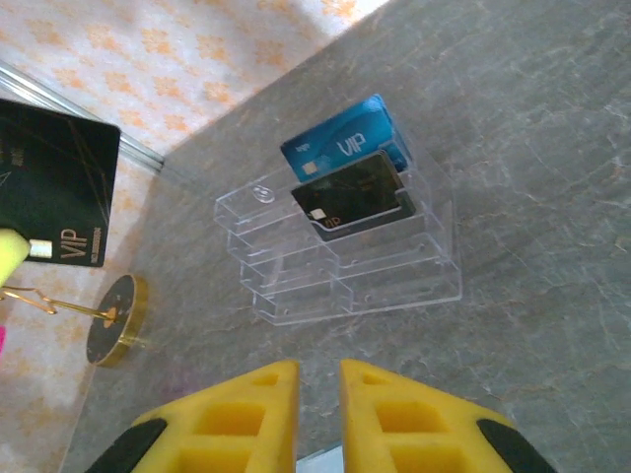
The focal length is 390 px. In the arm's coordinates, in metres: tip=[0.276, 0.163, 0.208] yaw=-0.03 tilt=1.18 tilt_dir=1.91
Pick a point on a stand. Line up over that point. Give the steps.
Stand: at (344, 286)
Spot straight below the gripper: (547, 439)
Gap right in the picture ≈ -0.125 m
Gap up in the picture ≈ 0.128 m
Picture right, in the arm's axes = (cos(yaw), sin(yaw)) = (cos(-0.03), sin(-0.03)) = (1.000, -0.030)
Picture up, in the arm's axes = (-sin(yaw), cos(yaw)) = (0.030, 1.000)
Move = gap right · picture right + gap up · picture up = -0.125 · (1.000, -0.030) + 0.128 · (0.030, 1.000) = (-0.121, 0.132) m
New position = tip + move = (0.276, 0.163) + (-0.121, 0.132) = (0.155, 0.295) m
Length of the move = √((-0.121)² + 0.132²) = 0.179 m
Lined up to begin with (within 0.02 m)? 0.179 ≥ 0.02, so no
